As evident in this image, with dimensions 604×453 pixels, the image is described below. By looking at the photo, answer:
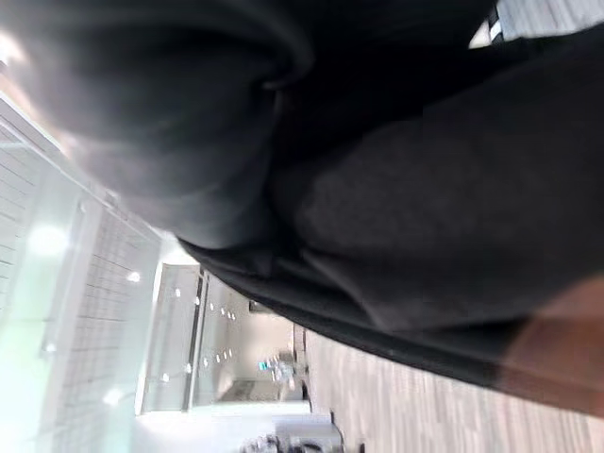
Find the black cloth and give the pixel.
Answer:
(424, 209)

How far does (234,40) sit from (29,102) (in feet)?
0.187

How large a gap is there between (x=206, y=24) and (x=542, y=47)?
12.3 cm

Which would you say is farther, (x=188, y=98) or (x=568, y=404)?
(x=568, y=404)

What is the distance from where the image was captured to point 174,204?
10.1 centimetres

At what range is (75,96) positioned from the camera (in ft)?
0.258

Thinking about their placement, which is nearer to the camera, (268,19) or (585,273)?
(268,19)

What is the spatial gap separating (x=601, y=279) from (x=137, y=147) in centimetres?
16.2

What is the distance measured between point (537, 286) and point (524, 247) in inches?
0.58

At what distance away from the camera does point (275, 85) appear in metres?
0.100

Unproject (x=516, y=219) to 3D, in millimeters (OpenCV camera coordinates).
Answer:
(84, -8, 109)

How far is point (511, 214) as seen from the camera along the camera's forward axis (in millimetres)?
109

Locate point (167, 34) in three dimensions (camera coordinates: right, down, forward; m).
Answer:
(-0.030, -0.052, 0.076)

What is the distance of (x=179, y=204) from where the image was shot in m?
0.102

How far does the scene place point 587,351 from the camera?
0.366 ft

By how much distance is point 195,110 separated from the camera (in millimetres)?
89

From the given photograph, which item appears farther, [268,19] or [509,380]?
[509,380]

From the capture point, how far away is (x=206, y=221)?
97 mm
